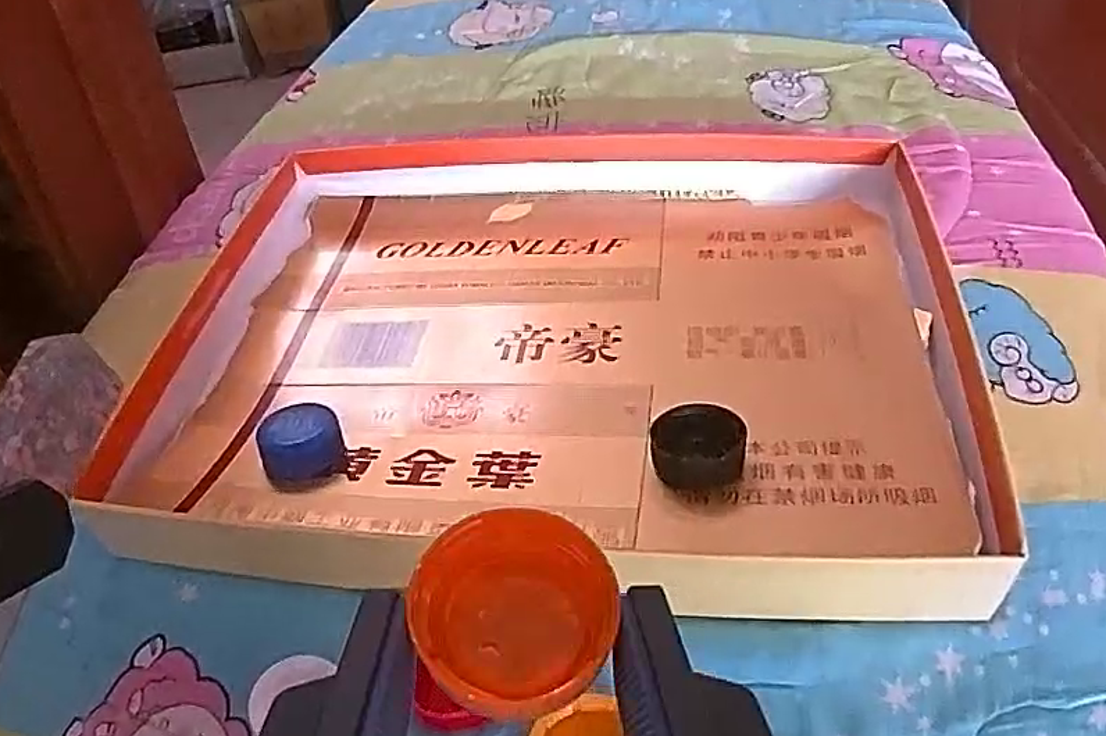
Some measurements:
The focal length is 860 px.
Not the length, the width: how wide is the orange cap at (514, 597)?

2.9 cm

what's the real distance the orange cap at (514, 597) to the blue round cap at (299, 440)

17.8 cm

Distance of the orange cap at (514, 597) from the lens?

12.0 cm

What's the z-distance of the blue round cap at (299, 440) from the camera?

28.1 cm

